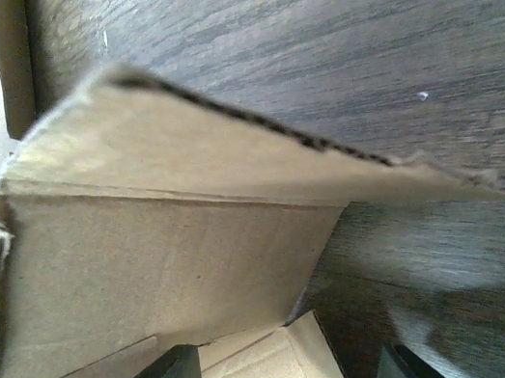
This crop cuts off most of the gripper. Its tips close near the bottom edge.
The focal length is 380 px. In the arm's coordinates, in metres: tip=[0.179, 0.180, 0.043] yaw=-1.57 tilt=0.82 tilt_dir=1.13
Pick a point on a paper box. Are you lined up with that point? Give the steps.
Paper box: pixel (159, 216)
Where the gripper would land, going straight down: (364, 330)
Gap right in the picture ≈ -0.007 m
Gap up in the picture ≈ 0.040 m
Picture right, in the arm's axes = (cos(yaw), sin(yaw)) = (cos(-1.57), sin(-1.57)) = (0.001, -1.000)
Picture up, in the arm's axes = (-sin(yaw), cos(yaw)) = (1.000, 0.001)
Move = gap right * picture right + gap up * picture up = -0.007 * (0.001, -1.000) + 0.040 * (1.000, 0.001) = (0.040, 0.007) m
Target = tip + move = (0.179, 0.180) + (0.040, 0.007) = (0.219, 0.187) m
Distance to move = sqrt(0.040^2 + 0.007^2) = 0.041 m
Lined up (within 0.02 m)? 0.041 >= 0.02, so no
